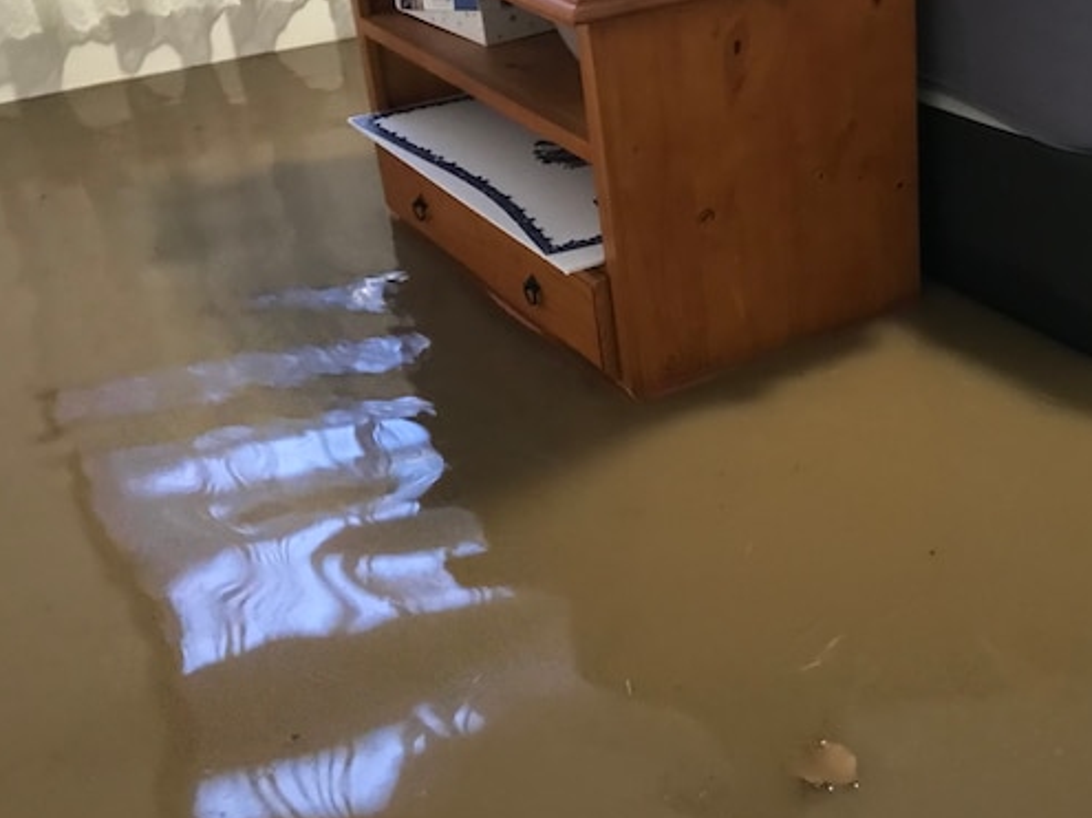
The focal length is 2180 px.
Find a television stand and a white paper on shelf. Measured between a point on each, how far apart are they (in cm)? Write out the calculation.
Television stand: at (676, 131), depth: about 293.6 cm
White paper on shelf: at (499, 175), depth: about 331.5 cm
Gap across the image: about 30.1 cm
Depth gap = 331.5 - 293.6 = 37.9 cm
Distance = sqrt(gap across the image^2 + depth gap^2) = sqrt(30.1^2 + 37.9^2) = 48.4 cm
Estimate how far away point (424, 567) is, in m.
2.747
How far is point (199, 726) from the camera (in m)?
2.517
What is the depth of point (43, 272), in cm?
350.7
